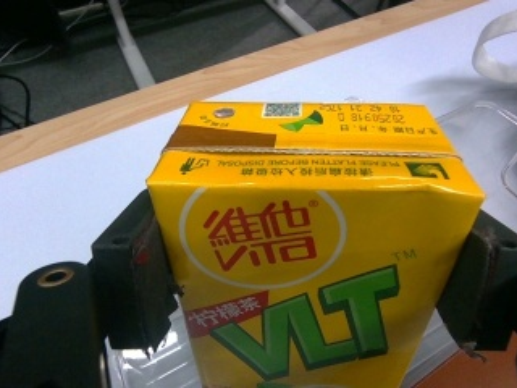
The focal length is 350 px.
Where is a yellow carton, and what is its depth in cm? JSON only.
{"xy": [317, 198], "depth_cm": 7.1}
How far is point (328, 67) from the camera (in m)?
0.37
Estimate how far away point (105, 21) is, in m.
1.72
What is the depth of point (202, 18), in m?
1.72
